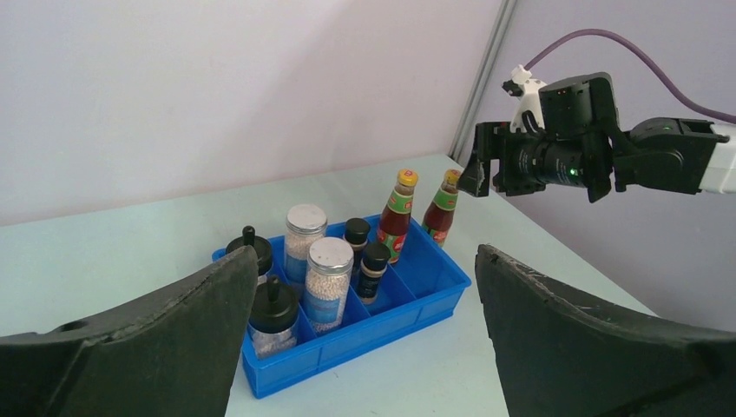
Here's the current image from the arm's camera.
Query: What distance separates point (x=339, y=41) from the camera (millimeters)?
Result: 737 millimeters
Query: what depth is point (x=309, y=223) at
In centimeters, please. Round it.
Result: 51 centimeters
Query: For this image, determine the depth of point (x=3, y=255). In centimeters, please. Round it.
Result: 56 centimeters
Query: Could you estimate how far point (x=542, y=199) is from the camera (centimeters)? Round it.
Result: 95 centimeters
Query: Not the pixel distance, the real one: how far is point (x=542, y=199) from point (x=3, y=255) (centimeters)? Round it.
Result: 107 centimeters
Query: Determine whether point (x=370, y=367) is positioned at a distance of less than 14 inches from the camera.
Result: no
